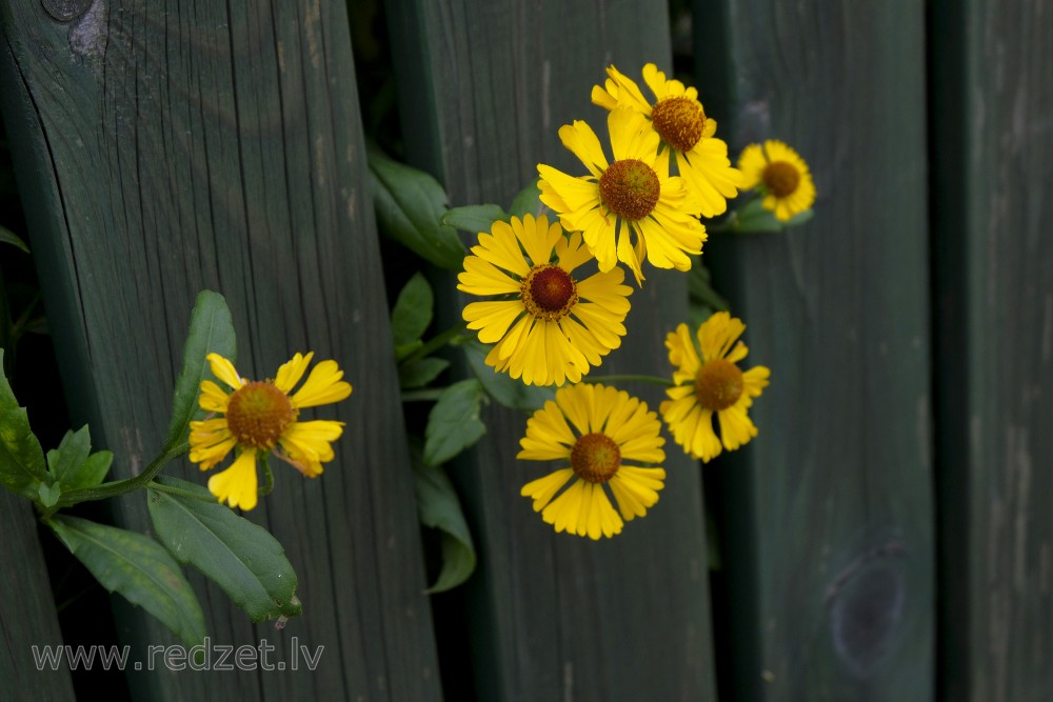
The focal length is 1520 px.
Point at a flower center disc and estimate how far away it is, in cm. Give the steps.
Pixel: (259, 414)
Opposite edges: (231, 427), (289, 401)
Span in the image = sqrt((289 - 231)^2 + (427 - 401)^2) = 64 px
Actual span: about 1.4 cm
Depth = focal length * actual span / span in the image = 1520 * 1.4 / 64 = 33.2 cm
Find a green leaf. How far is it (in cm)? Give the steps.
Pixel: (136, 572)
Opposite edges: (58, 515), (205, 633)
Span in the image = sqrt((205 - 58)^2 + (633 - 515)^2) = 189 px
Actual span: about 4.6 cm
Depth = focal length * actual span / span in the image = 1520 * 4.6 / 189 = 37.0 cm
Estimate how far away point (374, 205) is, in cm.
42.6
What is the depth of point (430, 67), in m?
0.418
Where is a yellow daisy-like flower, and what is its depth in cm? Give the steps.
Pixel: (626, 198)
Opposite edges: (562, 126), (687, 269)
Span in the image = sqrt((687 - 562)^2 + (269 - 126)^2) = 190 px
Actual span: about 4.6 cm
Depth = focal length * actual span / span in the image = 1520 * 4.6 / 190 = 36.8 cm
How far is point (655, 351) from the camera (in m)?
0.485
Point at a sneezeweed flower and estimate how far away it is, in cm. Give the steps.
Pixel: (541, 301)
Opposite edges: (480, 234), (598, 364)
Span in the image = sqrt((598 - 480)^2 + (364 - 234)^2) = 176 px
Actual span: about 4.3 cm
Depth = focal length * actual span / span in the image = 1520 * 4.3 / 176 = 37.1 cm
